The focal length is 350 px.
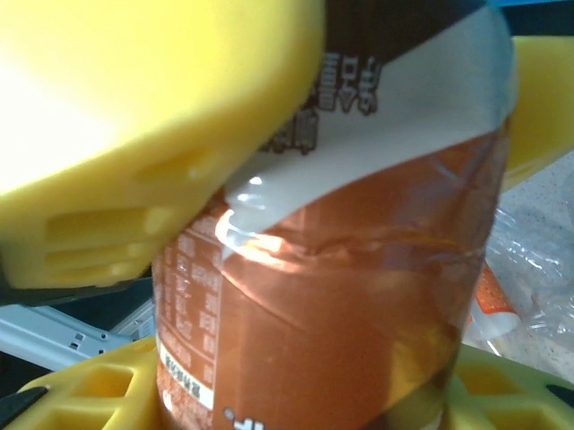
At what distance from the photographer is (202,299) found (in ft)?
0.173

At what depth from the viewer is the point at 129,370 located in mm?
69

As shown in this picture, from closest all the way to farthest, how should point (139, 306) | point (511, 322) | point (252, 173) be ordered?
point (252, 173) → point (511, 322) → point (139, 306)

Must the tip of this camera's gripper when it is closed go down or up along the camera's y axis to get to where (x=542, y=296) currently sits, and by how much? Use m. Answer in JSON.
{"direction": "down", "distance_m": 0.051}

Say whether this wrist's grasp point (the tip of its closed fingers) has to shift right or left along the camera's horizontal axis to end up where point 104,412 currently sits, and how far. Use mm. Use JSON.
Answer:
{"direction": "left", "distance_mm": 31}

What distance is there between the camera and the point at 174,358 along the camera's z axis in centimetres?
5.9

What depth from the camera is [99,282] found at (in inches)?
2.32

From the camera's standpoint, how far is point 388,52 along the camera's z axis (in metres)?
0.043

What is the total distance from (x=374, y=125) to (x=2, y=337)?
1.473ft

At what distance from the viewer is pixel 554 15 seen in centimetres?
52.6

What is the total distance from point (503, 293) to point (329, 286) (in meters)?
0.394

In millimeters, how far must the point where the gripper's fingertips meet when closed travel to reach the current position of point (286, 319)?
49

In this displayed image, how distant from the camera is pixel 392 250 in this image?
4.8cm

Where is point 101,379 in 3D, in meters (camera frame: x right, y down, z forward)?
(-0.038, 0.033, 0.071)

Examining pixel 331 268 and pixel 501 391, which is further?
pixel 501 391

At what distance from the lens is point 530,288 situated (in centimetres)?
39.4

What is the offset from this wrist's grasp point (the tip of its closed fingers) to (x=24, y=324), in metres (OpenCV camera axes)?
(-0.276, 0.076, 0.269)

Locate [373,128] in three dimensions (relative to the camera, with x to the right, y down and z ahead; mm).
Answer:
(11, -12, 45)

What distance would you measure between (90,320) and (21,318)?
417 millimetres

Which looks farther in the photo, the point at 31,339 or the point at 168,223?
the point at 31,339

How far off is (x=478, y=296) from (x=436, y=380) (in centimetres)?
34.9

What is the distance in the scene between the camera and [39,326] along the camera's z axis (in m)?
0.371

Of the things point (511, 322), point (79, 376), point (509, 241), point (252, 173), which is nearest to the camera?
point (252, 173)

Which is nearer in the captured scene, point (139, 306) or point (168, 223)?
point (168, 223)

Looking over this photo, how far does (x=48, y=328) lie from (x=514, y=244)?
556 millimetres

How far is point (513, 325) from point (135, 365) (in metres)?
0.401

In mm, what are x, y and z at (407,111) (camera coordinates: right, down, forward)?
(15, -14, 45)
